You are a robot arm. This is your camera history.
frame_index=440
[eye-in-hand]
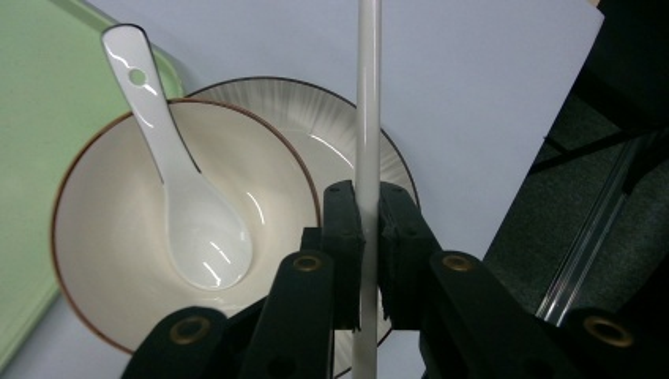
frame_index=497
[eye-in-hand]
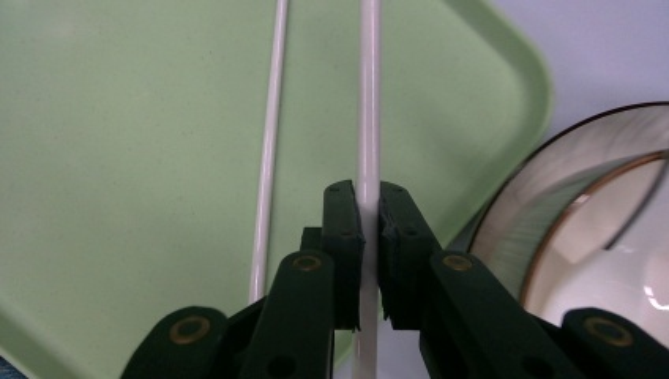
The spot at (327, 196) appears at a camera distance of 9.8cm.
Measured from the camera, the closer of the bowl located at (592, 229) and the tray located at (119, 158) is the bowl.
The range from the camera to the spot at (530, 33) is 16.9cm.
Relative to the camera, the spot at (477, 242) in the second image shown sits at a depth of 13.9cm.
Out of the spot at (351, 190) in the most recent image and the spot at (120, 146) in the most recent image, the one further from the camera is the spot at (120, 146) in the most recent image.
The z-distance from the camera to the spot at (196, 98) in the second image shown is 16.3cm.
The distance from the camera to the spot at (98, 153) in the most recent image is 16.3cm.
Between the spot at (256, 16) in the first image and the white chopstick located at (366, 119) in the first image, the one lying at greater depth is the spot at (256, 16) in the first image.
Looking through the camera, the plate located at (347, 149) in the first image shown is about 22.1cm away.
